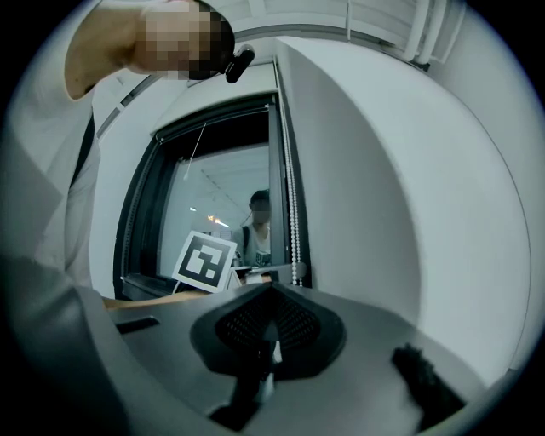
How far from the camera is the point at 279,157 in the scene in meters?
0.358

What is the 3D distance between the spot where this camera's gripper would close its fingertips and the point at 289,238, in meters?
0.192

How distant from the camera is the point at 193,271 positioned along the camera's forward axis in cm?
12.8

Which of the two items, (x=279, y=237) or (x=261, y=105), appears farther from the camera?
(x=261, y=105)

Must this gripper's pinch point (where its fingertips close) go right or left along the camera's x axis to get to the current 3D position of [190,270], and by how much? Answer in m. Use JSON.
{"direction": "left", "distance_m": 0.090}

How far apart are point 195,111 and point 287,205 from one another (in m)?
0.634

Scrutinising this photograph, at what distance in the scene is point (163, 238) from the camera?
0.556 m

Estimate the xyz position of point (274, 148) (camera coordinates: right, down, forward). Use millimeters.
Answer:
(4, -213, 370)

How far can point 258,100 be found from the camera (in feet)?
1.430

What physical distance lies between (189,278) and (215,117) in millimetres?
654

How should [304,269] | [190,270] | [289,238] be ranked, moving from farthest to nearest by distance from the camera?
[289,238]
[304,269]
[190,270]

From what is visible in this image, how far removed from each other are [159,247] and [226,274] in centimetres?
67.3

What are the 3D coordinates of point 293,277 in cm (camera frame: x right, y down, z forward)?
(2.9, 8.8, 17.8)

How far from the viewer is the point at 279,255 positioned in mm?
286

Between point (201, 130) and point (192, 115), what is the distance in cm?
10.1

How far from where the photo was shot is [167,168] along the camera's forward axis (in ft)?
1.912

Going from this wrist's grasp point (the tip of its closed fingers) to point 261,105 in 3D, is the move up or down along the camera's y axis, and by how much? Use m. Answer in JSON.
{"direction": "up", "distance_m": 0.530}

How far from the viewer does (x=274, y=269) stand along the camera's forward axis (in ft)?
0.570

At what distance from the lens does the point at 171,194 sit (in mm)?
617

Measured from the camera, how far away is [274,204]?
1.047 ft

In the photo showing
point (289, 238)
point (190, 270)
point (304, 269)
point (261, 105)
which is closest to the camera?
point (190, 270)

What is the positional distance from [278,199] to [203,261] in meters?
0.228

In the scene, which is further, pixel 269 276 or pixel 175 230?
pixel 175 230

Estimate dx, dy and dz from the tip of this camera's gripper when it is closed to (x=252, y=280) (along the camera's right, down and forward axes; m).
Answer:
(-0.021, 0.030, 0.051)

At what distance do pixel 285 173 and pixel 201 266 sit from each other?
301 millimetres

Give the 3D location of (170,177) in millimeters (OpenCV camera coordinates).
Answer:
(-597, -231, 613)

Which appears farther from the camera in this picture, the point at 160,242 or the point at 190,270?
the point at 160,242
